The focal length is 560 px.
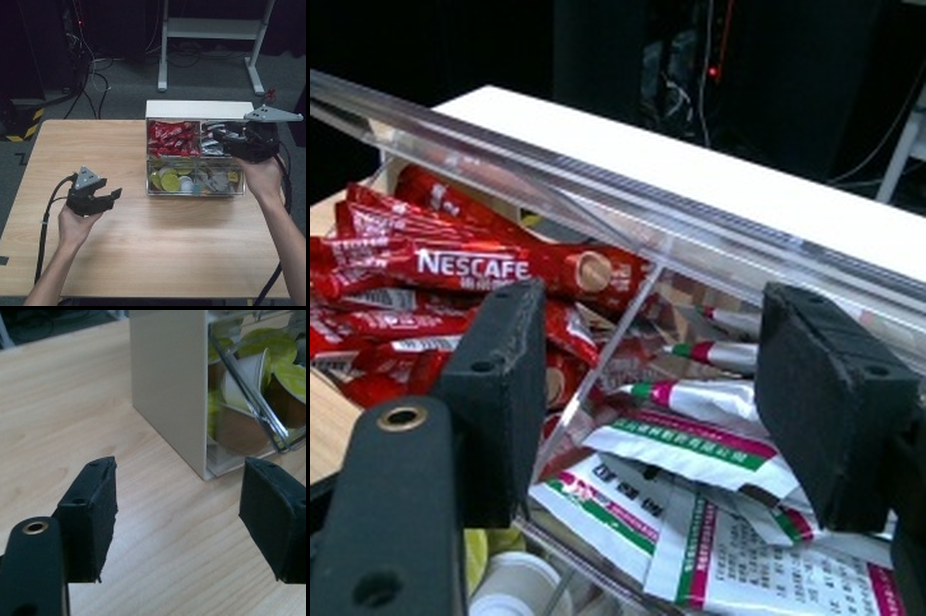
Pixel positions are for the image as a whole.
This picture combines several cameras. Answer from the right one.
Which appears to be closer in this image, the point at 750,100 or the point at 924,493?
the point at 924,493

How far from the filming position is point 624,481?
6.91 inches

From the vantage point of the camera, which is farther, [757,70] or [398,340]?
[757,70]

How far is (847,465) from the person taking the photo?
2.98 inches

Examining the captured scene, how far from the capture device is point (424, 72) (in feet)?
3.845

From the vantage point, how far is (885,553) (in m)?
0.155

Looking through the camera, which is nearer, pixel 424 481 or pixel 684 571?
pixel 424 481

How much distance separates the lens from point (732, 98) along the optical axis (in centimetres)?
191.6

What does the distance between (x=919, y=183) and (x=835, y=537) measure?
205.9 cm

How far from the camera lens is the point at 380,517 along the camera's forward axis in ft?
0.179

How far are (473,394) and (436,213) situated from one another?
0.162 m

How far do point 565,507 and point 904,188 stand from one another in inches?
80.19

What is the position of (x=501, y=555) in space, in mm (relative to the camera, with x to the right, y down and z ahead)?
(-59, 124, 277)

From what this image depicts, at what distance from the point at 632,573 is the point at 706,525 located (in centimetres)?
2.9

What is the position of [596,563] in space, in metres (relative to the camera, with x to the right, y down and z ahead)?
(-0.006, 0.069, 0.149)

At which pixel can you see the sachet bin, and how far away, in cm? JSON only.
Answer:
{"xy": [706, 442], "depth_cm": 16.6}

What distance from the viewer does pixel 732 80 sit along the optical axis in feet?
6.188

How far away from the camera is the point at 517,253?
0.206 m
